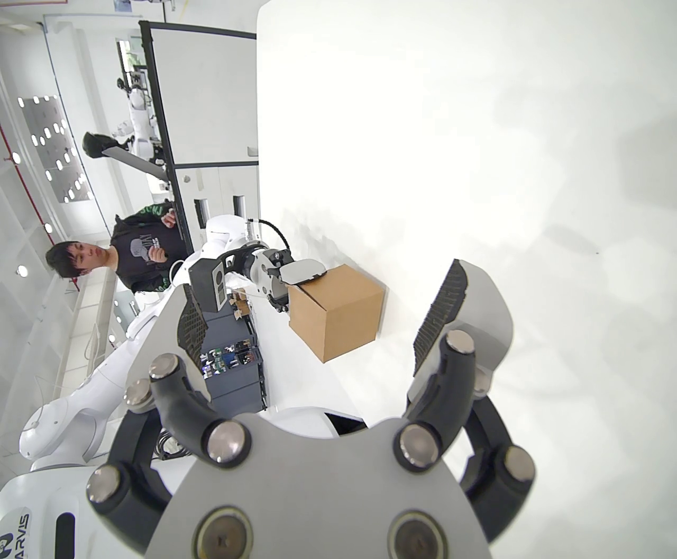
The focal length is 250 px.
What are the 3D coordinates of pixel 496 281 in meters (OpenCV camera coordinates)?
(0.131, 0.009, 0.189)

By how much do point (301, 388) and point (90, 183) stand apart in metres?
5.990

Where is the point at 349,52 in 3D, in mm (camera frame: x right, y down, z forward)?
(25, -248, 276)

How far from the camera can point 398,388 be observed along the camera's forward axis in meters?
0.327

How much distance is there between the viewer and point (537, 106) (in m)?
0.142

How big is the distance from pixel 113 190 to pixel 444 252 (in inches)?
281.70

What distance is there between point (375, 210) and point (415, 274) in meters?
0.089

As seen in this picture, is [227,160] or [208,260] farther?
[227,160]

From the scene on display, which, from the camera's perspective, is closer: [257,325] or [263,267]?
[263,267]

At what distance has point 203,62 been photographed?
0.670 metres

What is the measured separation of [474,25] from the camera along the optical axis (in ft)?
0.524

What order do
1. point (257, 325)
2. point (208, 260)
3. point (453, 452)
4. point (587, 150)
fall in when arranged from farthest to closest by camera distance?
point (257, 325)
point (208, 260)
point (453, 452)
point (587, 150)

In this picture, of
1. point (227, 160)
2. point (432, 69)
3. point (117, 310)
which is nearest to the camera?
point (432, 69)

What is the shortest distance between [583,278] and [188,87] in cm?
93.4

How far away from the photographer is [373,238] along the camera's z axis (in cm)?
31.2

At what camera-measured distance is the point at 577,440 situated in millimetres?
154

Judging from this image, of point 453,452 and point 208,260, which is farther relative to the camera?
point 208,260

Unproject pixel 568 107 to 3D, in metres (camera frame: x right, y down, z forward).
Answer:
(0.138, -0.092, 0.128)

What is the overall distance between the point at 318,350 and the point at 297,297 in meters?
0.068

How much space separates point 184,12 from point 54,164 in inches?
157.14

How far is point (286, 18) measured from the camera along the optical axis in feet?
1.231

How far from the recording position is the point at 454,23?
0.171 m

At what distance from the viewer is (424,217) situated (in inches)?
9.36
